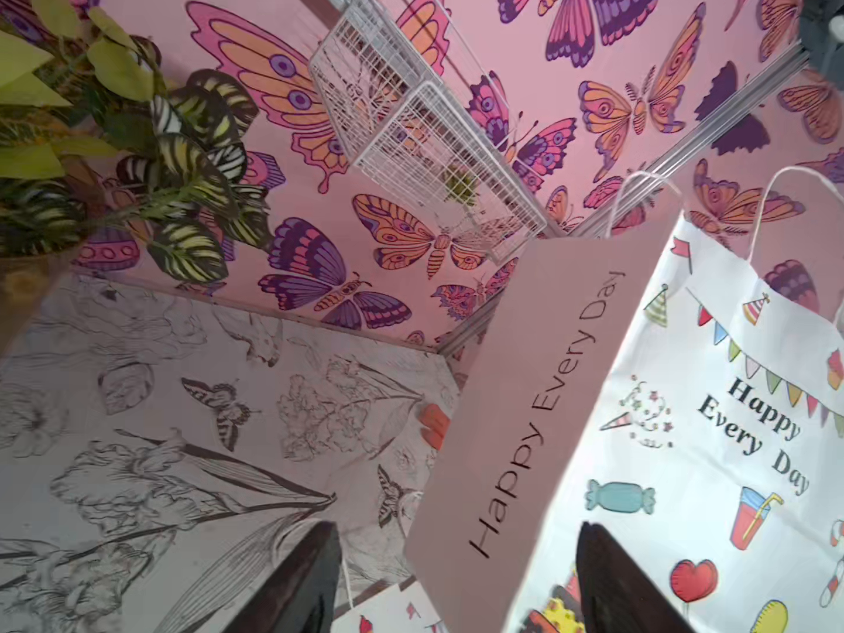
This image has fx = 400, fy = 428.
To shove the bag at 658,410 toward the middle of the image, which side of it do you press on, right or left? right
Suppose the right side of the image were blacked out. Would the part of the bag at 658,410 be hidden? yes
